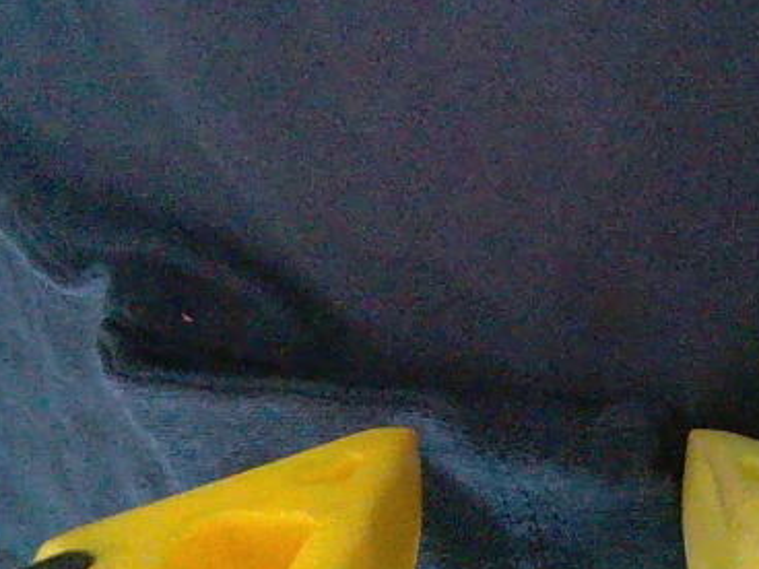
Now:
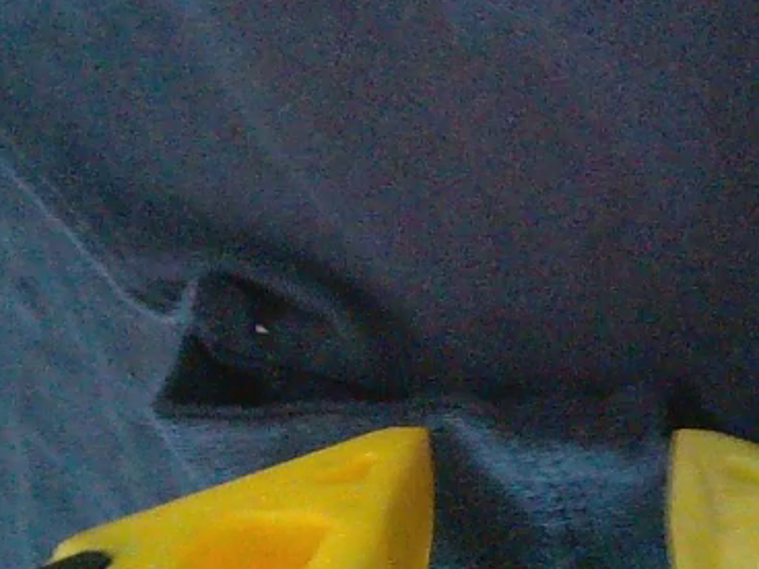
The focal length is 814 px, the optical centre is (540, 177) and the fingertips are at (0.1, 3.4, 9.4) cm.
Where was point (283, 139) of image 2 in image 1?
[213, 127]
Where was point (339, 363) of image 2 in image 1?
[267, 351]
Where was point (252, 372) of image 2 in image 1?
[183, 359]
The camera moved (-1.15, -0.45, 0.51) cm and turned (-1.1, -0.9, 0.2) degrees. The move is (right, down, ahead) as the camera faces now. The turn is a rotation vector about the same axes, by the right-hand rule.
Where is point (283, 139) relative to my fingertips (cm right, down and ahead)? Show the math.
Match in image 1: (213, 127)
Lens distortion: small
With the camera's turn undone = (213, 127) rotated by (1.1, 0.9, -0.2) degrees = (227, 113)
Parallax in x = 227 − 283 = -56 px
Pixels from centre = 227 − 540 = -313 px
Depth = (focal length × move right − pixels from centre × move ahead) ÷ parallax = (814 × (-1.15) − (-313) × 0.51) ÷ (-56) = (-936.1 − (-159.63)) ÷ (-56) = -776.47 ÷ (-56) = 13.9 cm
Right of the camera = (x − centre x) × depth ÷ focal length = (283 − 540) × 13.9 ÷ 814 = -4.4 cm
Down from the camera = (y − centre y) × depth ÷ focal length = (139 − 177) × 13.9 ÷ 814 = -0.6 cm
From the fingertips = (right, down, depth) − fingertips = (-4.4, -0.6, 13.9) − (0.1, 3.4, 9.4) = (-4.5, -4.0, 4.5) cm
Between the fingers? no
